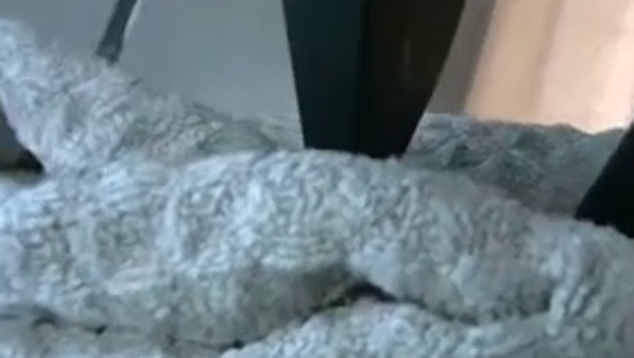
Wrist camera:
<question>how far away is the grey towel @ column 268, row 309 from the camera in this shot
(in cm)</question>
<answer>Approximately 7.2 cm.</answer>
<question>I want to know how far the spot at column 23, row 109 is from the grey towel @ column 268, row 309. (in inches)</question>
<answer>approx 1.5 in</answer>
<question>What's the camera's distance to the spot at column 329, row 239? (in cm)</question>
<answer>Approximately 6.9 cm.</answer>
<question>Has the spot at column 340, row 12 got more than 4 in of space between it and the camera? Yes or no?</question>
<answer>No.</answer>
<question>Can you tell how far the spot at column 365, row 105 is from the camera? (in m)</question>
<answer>Somewhere near 0.072 m.</answer>
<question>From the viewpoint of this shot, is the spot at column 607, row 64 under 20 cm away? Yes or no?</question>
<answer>No.</answer>
